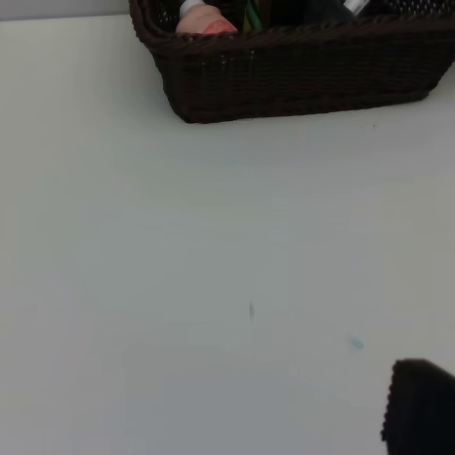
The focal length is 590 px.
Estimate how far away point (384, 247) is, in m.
0.44
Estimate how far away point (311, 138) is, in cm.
51.2
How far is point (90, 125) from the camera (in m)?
0.52
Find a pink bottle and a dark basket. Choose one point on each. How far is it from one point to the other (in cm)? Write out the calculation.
Pink bottle: pixel (205, 20), depth ≈ 48.7 cm
Dark basket: pixel (299, 67), depth ≈ 46.0 cm
Offset in the image plane ≈ 8.4 cm
Depth offset = 48.7 - 46.0 = 2.7 cm
Distance = √(offset in the image plane² + depth offset²) = √(8.4² + 2.7²) = 8.8 cm
